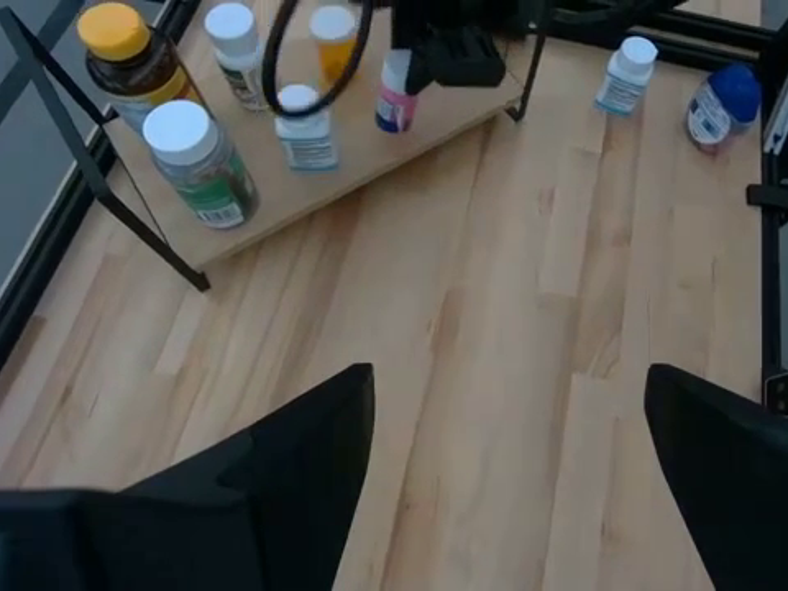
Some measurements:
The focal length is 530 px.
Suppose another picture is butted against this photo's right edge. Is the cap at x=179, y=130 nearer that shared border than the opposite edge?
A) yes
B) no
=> B
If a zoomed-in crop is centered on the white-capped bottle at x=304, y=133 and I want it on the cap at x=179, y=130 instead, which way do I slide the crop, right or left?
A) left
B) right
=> A
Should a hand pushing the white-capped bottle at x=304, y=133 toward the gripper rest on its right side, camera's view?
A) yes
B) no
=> B
